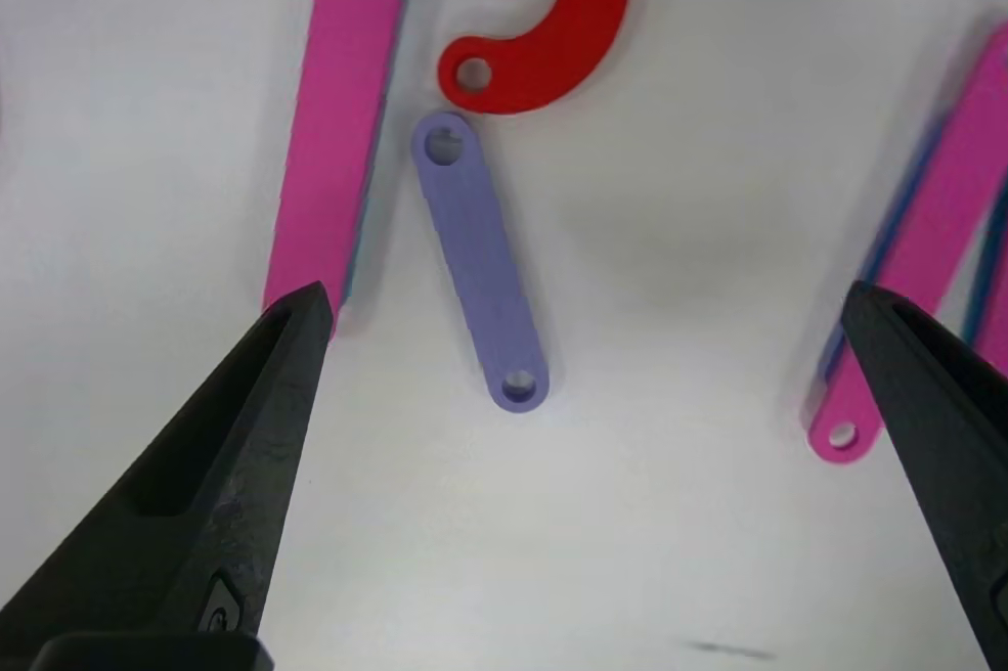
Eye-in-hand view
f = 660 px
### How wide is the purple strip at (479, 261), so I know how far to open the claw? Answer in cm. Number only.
1.9

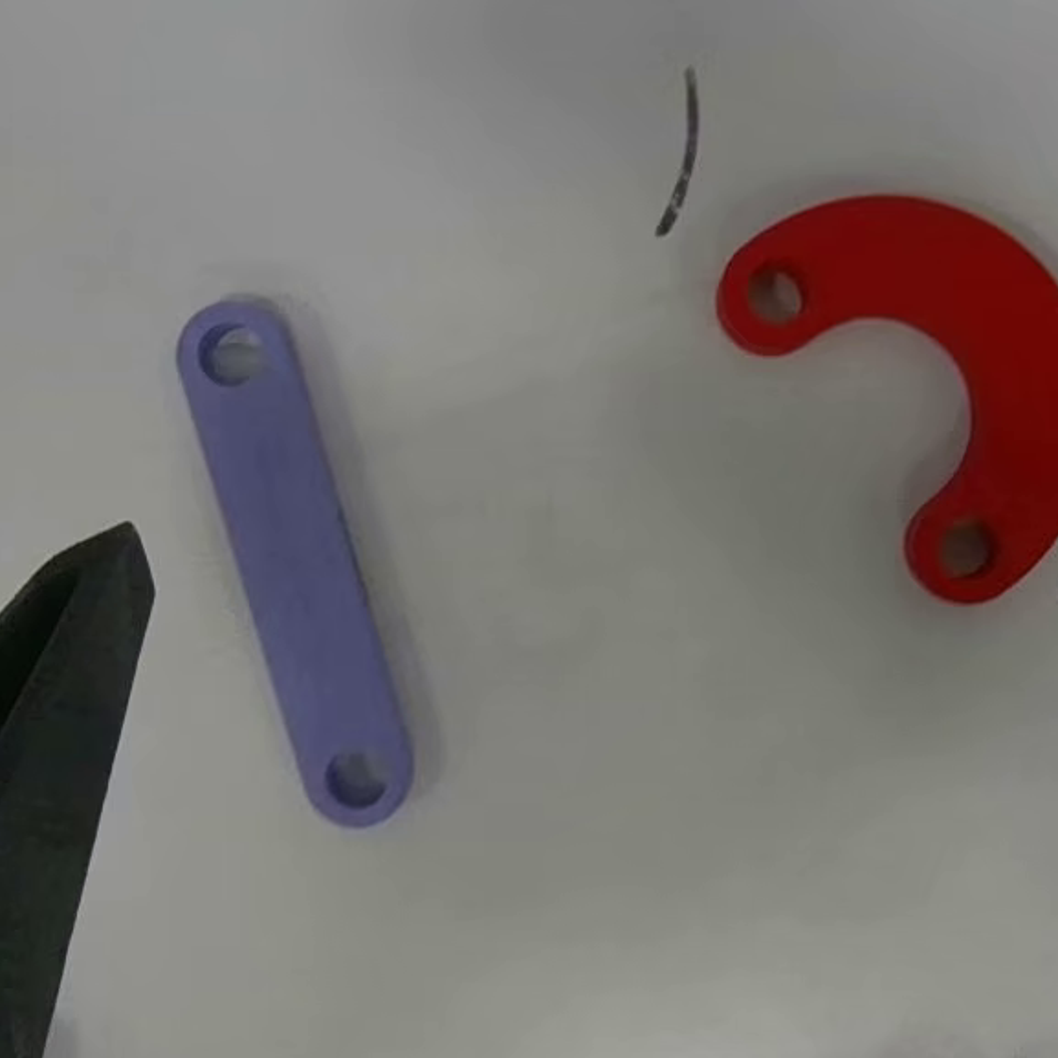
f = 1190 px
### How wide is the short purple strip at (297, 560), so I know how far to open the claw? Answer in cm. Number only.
2.0

